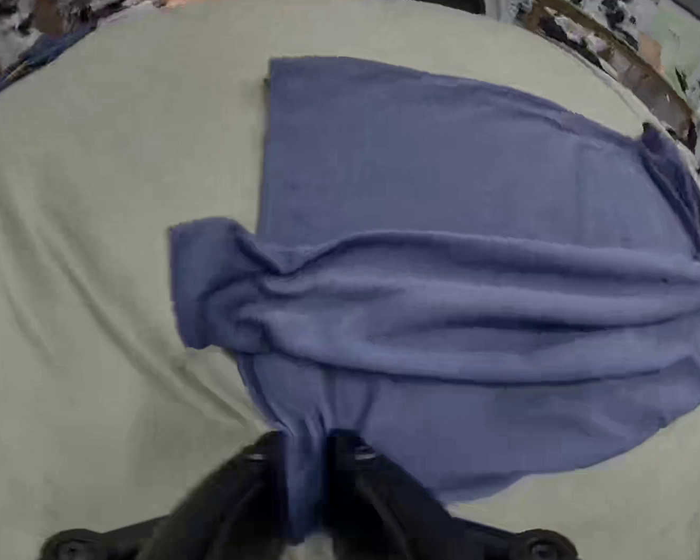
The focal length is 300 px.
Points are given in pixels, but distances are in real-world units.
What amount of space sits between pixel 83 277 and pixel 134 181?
65 millimetres

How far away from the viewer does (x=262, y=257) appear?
0.457ft

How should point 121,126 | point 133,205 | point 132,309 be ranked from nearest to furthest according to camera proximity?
point 132,309, point 133,205, point 121,126

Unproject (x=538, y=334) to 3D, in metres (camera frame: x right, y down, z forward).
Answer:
(0.116, 0.030, 0.161)

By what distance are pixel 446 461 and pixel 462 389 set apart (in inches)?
1.62

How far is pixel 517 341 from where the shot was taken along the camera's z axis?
15.9cm

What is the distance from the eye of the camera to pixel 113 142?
156mm

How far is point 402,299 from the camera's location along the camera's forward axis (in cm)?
14.9

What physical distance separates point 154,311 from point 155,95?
201 millimetres

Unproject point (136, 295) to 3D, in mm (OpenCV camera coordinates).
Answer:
(-94, 6, 111)

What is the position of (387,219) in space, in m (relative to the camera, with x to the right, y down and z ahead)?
(0.021, -0.034, 0.167)

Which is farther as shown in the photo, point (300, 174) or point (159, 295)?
point (300, 174)

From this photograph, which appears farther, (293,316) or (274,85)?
(274,85)

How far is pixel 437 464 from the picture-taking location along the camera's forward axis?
140 millimetres

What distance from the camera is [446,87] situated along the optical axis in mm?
214

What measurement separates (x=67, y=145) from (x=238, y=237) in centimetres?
19.5

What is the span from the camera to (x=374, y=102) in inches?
7.77

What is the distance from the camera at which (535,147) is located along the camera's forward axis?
20.9 centimetres

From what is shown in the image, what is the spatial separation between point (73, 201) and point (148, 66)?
0.206 metres

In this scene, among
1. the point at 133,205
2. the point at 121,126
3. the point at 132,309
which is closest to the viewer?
the point at 132,309

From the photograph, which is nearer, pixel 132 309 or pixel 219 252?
pixel 132 309

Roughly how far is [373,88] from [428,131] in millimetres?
53

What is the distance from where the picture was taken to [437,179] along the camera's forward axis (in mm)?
182
